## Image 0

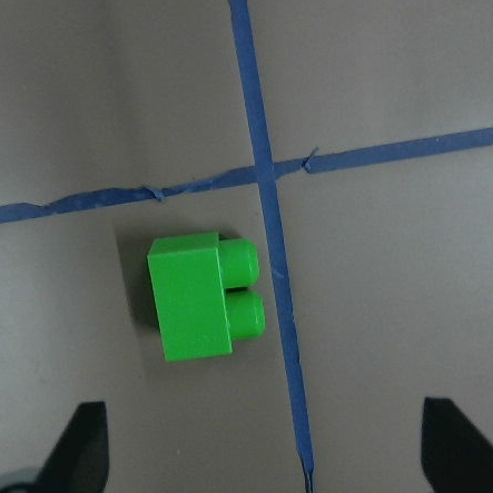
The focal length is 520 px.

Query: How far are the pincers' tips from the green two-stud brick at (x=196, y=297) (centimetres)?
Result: 11.8 centimeters.
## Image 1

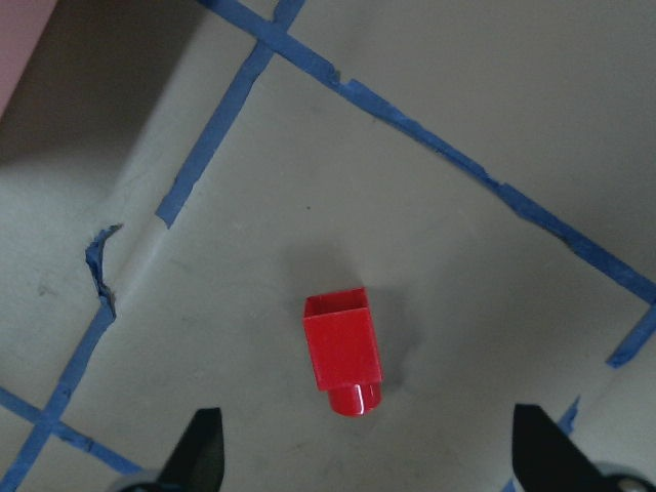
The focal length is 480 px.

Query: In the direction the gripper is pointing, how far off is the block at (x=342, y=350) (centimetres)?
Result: 5.8 centimeters.
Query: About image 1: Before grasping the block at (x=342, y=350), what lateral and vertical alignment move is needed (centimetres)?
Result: Left: 0.6 centimeters and up: 0.4 centimeters.
